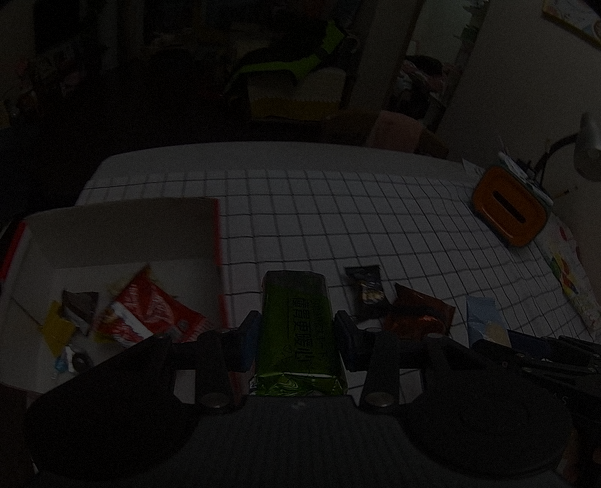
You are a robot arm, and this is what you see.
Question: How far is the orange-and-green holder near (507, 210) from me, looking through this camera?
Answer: 49 centimeters

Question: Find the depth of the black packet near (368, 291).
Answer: 35 centimeters

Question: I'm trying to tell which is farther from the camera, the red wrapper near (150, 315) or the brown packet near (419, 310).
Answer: the brown packet

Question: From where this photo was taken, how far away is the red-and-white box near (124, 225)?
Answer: 29 centimeters

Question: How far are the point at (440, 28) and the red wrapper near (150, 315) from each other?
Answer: 411 centimeters

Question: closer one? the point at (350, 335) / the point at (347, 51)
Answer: the point at (350, 335)

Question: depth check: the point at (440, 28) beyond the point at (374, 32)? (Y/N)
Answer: Y

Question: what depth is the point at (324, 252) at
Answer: 42 centimeters

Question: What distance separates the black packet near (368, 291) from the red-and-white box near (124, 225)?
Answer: 32 centimeters

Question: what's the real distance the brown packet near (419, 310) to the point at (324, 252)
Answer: 16 centimeters

